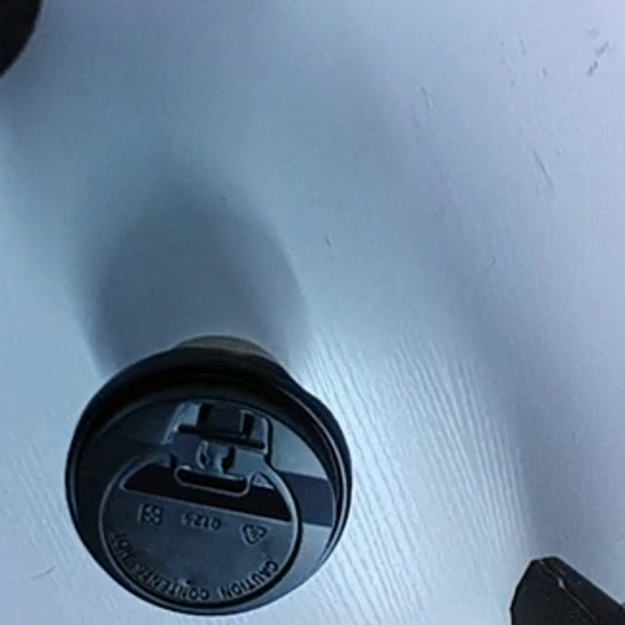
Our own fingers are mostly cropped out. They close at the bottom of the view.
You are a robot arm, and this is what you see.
fingertip-to-takeout coffee located at x=206, y=479 lateral offset: 0.4 inches to the left
forward reach from the jaw tips to the takeout coffee located at x=206, y=479: 3.1 inches
